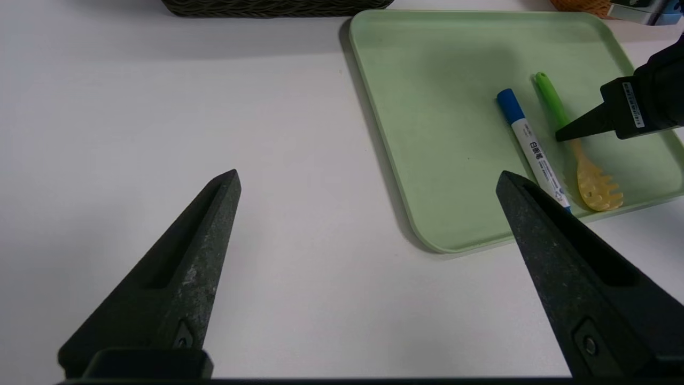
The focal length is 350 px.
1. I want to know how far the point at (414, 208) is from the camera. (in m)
0.306 m
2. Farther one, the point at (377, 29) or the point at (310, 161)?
the point at (377, 29)
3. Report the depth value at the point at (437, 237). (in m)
0.301 m
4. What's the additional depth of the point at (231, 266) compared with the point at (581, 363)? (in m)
0.177 m
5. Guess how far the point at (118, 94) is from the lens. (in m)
0.286 m
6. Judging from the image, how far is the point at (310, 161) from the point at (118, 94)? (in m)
0.169 m
